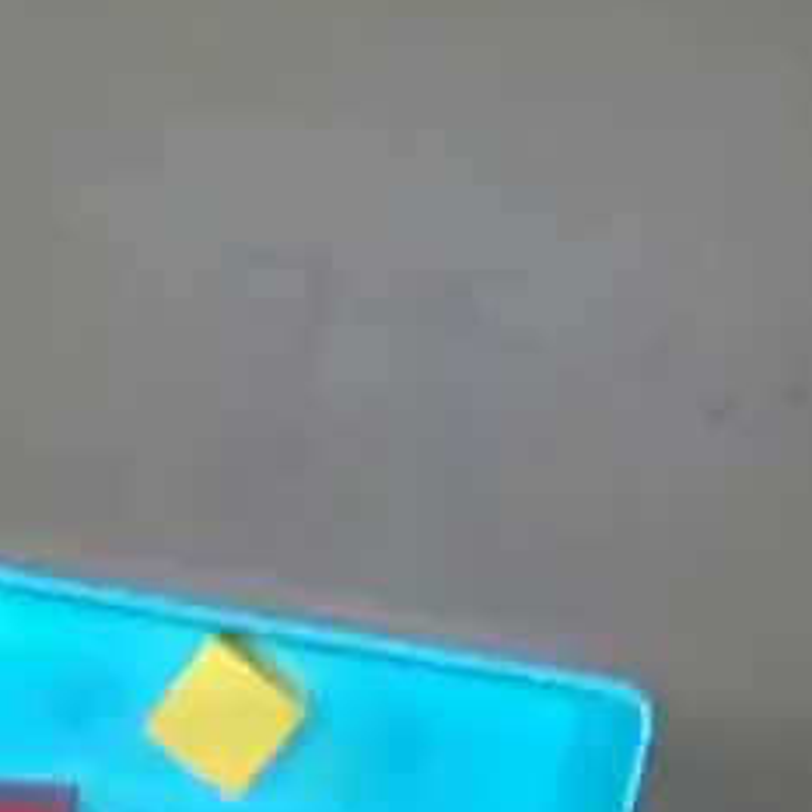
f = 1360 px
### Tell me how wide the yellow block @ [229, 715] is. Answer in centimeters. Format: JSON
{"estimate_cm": 4.8}

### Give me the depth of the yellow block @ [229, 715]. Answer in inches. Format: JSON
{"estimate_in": 21.4}

